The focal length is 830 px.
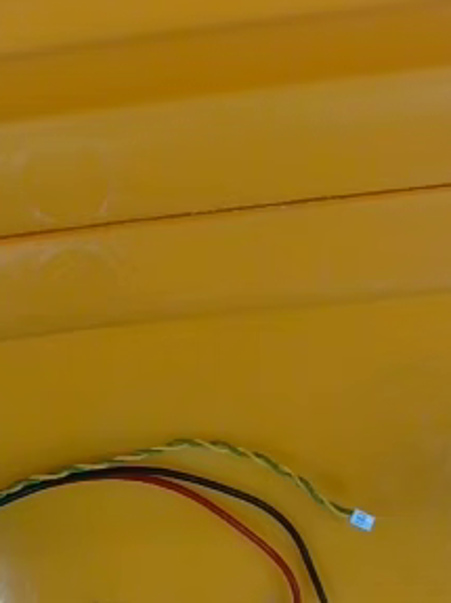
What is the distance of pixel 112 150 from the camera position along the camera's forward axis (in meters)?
0.112

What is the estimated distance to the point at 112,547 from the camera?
207mm

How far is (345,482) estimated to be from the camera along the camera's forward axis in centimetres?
20.3

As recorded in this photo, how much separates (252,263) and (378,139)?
2.3cm

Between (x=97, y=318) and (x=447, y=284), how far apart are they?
0.163 ft

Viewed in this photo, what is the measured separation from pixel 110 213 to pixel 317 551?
0.421 feet

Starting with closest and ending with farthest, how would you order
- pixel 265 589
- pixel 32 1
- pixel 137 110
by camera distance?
pixel 137 110 → pixel 32 1 → pixel 265 589

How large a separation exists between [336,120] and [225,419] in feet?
0.327

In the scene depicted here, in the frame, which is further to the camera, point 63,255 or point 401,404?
point 401,404

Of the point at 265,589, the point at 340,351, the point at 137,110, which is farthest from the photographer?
the point at 265,589

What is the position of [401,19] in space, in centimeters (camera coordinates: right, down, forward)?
(3.3, -5.3, 16.7)

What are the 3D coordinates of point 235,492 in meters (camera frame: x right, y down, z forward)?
(0.003, 0.047, 0.201)

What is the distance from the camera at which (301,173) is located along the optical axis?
0.113 metres

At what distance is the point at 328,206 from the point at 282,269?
0.034 ft

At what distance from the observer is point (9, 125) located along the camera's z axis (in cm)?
11.1

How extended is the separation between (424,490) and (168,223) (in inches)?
4.76

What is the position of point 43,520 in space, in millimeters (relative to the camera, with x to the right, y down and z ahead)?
(-46, 55, 204)

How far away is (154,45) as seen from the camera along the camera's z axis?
16.7 centimetres

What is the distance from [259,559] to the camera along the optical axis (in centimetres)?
21.0

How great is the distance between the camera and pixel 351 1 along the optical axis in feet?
0.548

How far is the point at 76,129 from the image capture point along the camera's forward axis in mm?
111

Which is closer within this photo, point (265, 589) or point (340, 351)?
point (340, 351)

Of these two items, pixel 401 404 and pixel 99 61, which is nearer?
pixel 99 61
